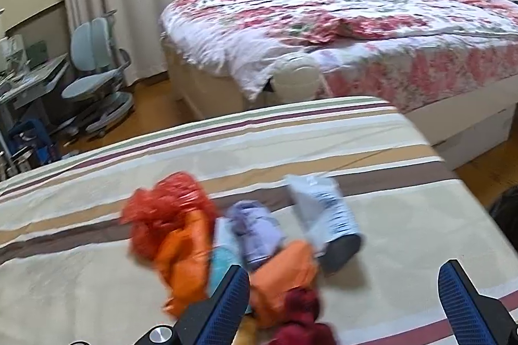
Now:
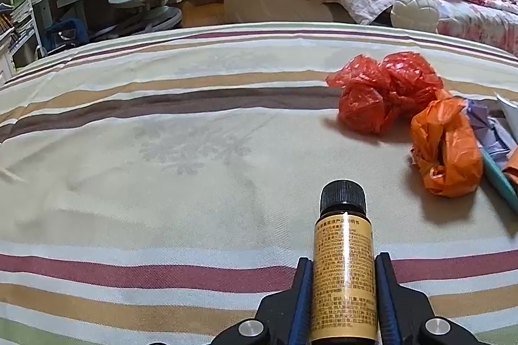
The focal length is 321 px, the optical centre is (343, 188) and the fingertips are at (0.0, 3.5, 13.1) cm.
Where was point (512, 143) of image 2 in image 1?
[273, 247]
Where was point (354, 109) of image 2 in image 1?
[137, 240]
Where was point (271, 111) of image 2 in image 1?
[97, 246]
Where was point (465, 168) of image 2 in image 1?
[186, 298]
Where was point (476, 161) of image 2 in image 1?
[197, 289]
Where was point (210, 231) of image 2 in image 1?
out of view
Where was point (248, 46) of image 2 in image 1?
[107, 173]
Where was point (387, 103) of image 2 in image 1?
[156, 231]
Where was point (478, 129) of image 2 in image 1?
[242, 237]
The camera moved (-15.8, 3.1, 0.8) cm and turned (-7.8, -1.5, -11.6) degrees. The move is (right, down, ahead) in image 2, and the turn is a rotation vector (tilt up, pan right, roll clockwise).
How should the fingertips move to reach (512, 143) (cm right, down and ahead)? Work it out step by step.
In image 1: (273, 247)
Lens distortion: too large to triangulate
Depth ≈ 19.4 cm
Right of the camera ≈ 11.5 cm
Down from the camera ≈ -3.0 cm
Offset = (right, down, depth) - fingertips = (11.5, -3.0, 19.4) - (0.0, 3.5, 13.1) = (11.5, -6.5, 6.3) cm
Would the fingertips close on that exact spot? no
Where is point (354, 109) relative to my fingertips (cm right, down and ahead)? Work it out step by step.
In image 1: (137, 240)
Lens distortion: too large to triangulate
Depth ≈ 19.6 cm
Right of the camera ≈ 0.7 cm
Down from the camera ≈ -5.0 cm
Offset = (right, down, depth) - fingertips = (0.7, -5.0, 19.6) - (0.0, 3.5, 13.1) = (0.7, -8.5, 6.5) cm
Would the fingertips close on that exact spot? no
